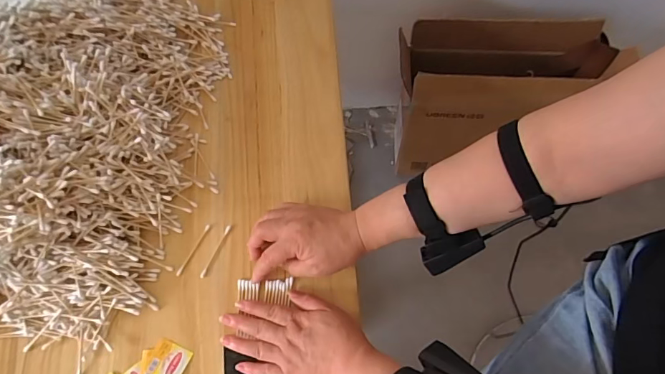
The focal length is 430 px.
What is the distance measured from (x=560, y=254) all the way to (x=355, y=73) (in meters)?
0.68

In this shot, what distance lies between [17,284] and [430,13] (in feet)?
2.83

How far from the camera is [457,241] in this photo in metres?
0.46

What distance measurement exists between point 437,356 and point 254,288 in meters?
0.22

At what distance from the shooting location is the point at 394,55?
103.5 centimetres

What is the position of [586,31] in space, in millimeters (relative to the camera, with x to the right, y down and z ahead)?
(506, -308, 847)

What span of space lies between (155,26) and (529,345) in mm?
642

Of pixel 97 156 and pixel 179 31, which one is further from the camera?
pixel 179 31

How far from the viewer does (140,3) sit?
0.67m

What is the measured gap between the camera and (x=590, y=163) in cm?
35.1

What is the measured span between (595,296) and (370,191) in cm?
69.7

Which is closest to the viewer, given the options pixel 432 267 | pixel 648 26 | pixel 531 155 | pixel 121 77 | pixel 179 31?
pixel 531 155

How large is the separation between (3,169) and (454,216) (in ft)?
1.56

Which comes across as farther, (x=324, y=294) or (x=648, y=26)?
(x=648, y=26)

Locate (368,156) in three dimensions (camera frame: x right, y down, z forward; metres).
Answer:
(0.098, -0.082, 1.147)

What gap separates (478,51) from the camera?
0.89 meters

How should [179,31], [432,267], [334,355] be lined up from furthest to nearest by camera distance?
[179,31]
[432,267]
[334,355]

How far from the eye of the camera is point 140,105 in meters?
0.55

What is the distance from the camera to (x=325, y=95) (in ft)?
2.00

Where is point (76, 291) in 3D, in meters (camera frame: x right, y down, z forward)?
(-0.293, 0.120, 0.491)

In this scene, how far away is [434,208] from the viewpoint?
443 millimetres

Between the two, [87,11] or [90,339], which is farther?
[87,11]

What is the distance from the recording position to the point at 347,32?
0.97m
